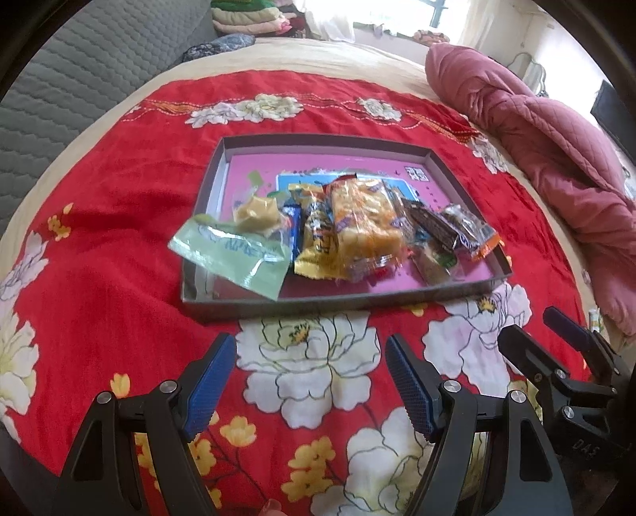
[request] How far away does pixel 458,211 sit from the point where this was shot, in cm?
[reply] 21.8 cm
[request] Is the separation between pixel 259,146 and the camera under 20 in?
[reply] yes
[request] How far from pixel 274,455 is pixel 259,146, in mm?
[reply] 320 mm
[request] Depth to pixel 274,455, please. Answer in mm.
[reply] 120 mm
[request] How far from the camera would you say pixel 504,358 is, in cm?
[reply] 17.2 cm
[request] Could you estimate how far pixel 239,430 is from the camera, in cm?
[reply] 12.7 cm
